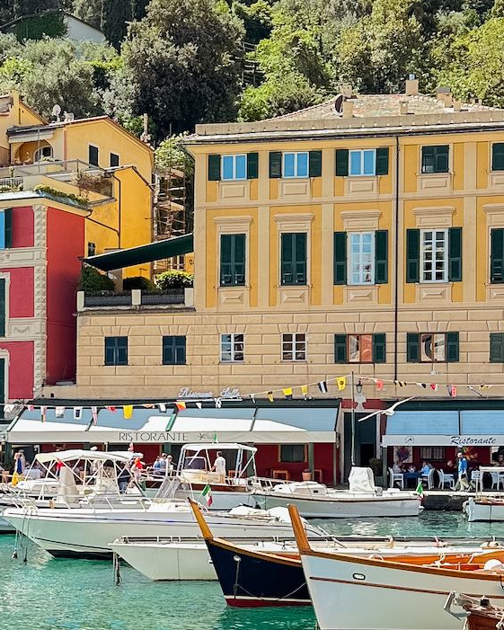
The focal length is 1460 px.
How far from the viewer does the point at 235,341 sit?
57.6 meters

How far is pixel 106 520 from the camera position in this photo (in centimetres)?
3953

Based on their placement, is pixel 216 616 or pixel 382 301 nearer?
pixel 216 616

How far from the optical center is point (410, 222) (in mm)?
56655

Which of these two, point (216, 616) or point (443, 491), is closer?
point (216, 616)

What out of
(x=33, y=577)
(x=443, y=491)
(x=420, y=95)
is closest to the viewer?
(x=33, y=577)

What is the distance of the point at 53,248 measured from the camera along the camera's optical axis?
60.1 m

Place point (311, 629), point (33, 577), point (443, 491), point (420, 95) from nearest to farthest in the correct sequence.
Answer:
point (311, 629)
point (33, 577)
point (443, 491)
point (420, 95)

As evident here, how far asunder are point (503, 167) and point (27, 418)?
2053 cm

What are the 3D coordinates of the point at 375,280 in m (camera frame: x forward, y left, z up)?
(56.74, -4.76, 1.32)

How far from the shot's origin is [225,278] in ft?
190

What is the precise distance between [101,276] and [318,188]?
32.7ft

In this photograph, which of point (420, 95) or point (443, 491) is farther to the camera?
point (420, 95)

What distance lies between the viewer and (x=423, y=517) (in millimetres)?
47387

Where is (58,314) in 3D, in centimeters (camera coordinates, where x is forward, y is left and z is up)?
(6032, 802, 3)

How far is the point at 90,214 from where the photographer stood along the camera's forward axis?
63573 millimetres

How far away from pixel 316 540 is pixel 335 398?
2188 cm

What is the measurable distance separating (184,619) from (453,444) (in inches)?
911

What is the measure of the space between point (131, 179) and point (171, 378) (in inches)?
640

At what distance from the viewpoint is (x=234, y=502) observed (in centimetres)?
4306

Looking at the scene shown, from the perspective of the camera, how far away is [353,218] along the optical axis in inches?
2248

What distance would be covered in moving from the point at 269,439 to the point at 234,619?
73.1ft

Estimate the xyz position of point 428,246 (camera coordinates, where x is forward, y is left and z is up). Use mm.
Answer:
(56412, -6746, 2620)
